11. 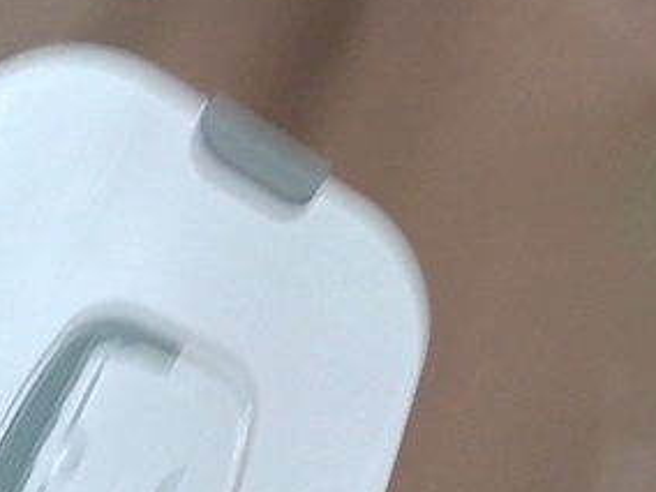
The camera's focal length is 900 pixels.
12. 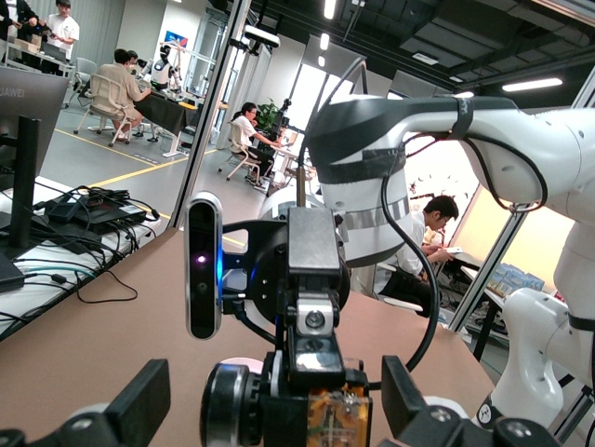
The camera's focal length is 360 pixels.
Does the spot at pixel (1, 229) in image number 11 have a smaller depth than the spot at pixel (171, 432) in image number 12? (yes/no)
yes
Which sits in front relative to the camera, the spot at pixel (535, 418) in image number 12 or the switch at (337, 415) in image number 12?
the switch at (337, 415) in image number 12
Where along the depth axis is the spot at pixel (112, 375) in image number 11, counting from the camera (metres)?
0.366 metres
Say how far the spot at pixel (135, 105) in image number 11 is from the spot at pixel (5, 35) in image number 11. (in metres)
0.177 metres
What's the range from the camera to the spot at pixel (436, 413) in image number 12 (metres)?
0.105 metres
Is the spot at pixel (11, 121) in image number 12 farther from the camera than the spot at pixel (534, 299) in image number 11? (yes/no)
yes
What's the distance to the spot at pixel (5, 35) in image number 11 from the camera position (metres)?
0.529 metres
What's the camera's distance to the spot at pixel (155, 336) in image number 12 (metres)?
0.804 metres
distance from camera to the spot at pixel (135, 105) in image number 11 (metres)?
0.400 metres
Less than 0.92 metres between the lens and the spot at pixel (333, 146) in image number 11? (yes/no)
yes
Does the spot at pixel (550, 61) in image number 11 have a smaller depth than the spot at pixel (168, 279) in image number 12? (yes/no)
yes
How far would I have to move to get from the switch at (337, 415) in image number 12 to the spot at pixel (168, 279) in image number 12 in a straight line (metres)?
0.962 metres
